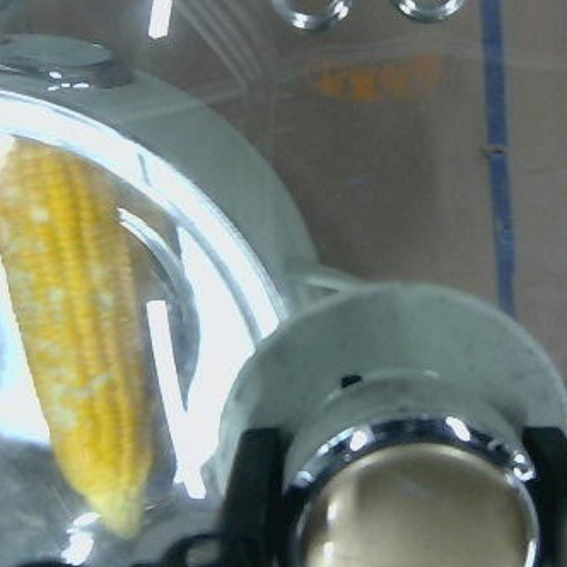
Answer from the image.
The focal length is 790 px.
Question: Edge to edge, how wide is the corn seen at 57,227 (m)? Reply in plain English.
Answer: In reality, the corn seen at 57,227 is 0.048 meters wide.

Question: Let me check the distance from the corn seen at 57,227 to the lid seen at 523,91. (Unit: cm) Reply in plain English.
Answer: The distance separating the corn seen at 57,227 and the lid seen at 523,91 is roughly 22.6 centimeters.

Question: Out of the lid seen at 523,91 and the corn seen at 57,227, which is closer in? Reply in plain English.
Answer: Depth-wise, of the lid seen at 523,91 and the corn seen at 57,227, the nearer is the corn.

